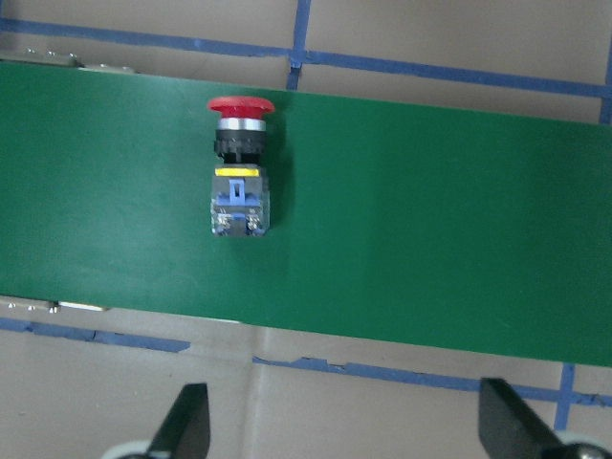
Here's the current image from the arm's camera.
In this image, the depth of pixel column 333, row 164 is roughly 28.1 cm.
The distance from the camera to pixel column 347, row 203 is 28.2 cm.
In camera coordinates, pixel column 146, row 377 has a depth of 36.1 cm.
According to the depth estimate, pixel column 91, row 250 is 28.7 cm from the camera.
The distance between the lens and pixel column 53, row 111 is 28.4 cm.
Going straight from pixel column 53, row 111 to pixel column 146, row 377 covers 21.3 cm.
